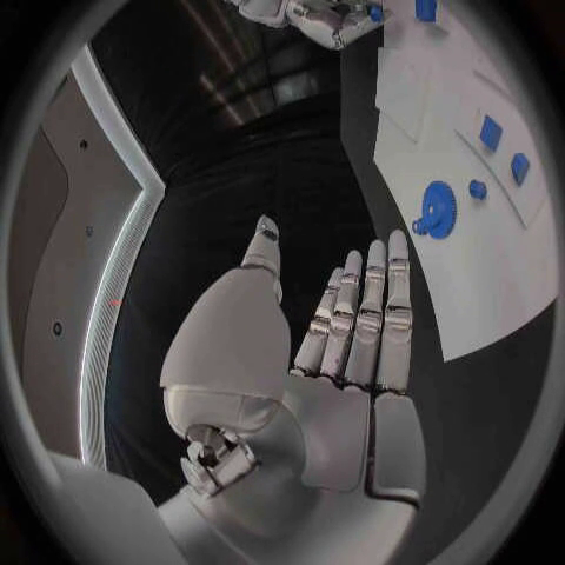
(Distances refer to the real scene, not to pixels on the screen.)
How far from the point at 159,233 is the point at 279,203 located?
45.66 inches

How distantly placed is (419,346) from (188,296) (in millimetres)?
1054

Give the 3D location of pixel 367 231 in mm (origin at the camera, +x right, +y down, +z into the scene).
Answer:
(428, -212, 739)

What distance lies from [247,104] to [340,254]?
46.57 inches

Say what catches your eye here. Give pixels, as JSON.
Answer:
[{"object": "gear", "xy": [437, 212]}]

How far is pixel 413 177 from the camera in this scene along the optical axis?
0.571 ft

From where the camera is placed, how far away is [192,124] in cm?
103.9

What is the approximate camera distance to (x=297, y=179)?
37.85 inches

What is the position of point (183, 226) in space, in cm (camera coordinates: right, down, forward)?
(-81.1, -36.5, 112.0)

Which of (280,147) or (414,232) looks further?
(280,147)

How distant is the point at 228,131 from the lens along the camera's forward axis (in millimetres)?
1129

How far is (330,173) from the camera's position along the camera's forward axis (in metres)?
0.916

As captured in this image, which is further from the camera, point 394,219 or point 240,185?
point 240,185

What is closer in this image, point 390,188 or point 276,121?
point 390,188

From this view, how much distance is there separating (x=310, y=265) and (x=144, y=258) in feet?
4.907

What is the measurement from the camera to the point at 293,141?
112.0cm

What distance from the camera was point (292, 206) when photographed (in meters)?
0.896

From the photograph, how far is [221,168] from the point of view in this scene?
4.055ft
